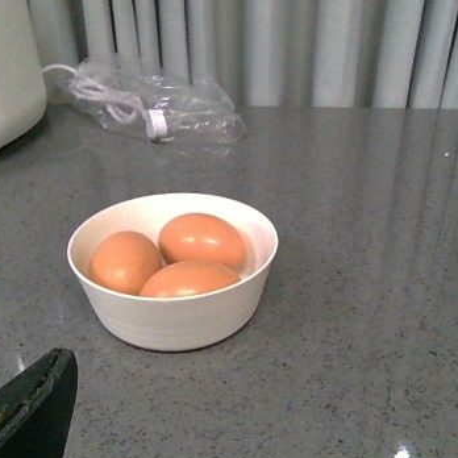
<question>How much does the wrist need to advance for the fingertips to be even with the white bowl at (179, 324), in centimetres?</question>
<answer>13.3</answer>
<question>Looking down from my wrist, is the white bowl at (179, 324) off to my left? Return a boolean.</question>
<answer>true</answer>
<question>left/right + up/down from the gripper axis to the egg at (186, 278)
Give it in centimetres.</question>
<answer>3.5 left, 8.0 down</answer>
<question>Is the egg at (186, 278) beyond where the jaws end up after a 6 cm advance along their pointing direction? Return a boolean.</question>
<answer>true</answer>
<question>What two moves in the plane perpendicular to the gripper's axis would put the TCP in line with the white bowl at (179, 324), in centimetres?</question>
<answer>3.7 left, 9.5 down</answer>
